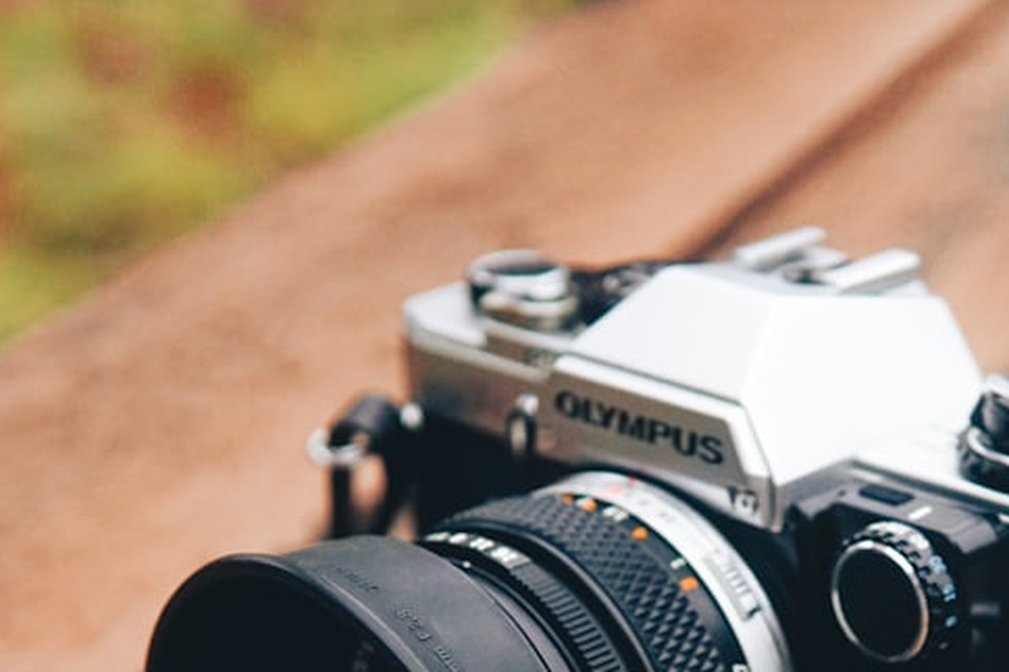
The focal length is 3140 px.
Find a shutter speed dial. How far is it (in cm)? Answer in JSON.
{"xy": [893, 593], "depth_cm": 44.5}
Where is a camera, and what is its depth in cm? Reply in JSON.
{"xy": [677, 654], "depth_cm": 44.4}
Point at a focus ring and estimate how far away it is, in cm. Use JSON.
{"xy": [670, 666], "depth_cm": 44.3}
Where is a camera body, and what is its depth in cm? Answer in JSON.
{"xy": [856, 554], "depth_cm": 44.7}
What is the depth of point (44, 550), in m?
0.570
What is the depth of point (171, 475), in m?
0.598
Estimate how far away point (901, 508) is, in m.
0.448
